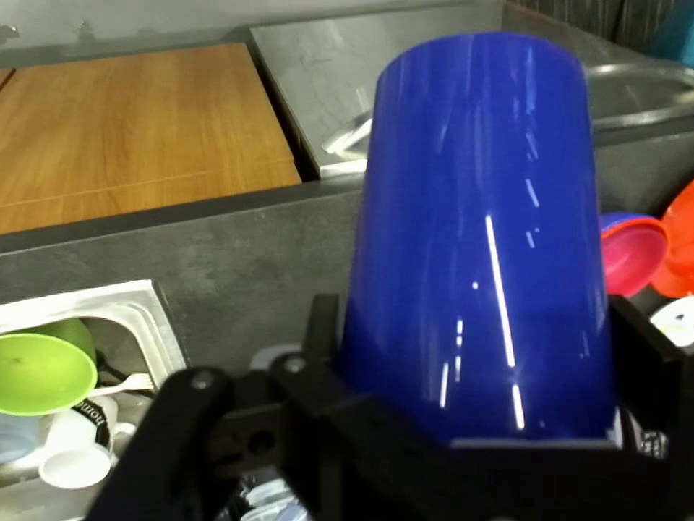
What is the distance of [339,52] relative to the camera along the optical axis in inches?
36.56

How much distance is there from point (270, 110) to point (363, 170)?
0.889 feet

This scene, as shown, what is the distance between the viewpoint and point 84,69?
1030 mm

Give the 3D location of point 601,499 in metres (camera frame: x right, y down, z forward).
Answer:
(0.040, 0.038, 0.082)

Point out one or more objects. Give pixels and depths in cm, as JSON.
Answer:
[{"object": "dark counter", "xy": [246, 253], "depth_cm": 56.8}, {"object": "cup", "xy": [478, 180], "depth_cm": 12.9}, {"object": "pink bowl", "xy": [631, 257], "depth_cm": 65.1}]

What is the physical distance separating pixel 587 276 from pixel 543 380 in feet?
0.10

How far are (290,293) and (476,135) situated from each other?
49.8 centimetres

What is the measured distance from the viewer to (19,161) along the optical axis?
0.71 meters

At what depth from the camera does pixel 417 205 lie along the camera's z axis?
0.13 meters

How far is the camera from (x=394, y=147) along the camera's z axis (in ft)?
0.47

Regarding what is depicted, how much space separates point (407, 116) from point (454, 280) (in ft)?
0.16

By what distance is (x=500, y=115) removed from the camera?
5.21 inches

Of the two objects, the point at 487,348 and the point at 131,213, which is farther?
the point at 131,213

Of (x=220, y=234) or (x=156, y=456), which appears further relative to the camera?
(x=220, y=234)

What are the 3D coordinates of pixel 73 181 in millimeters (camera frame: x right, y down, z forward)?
(-329, -96, 655)

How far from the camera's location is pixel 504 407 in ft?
0.38

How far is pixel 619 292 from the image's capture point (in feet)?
2.22

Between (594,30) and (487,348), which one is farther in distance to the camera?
(594,30)
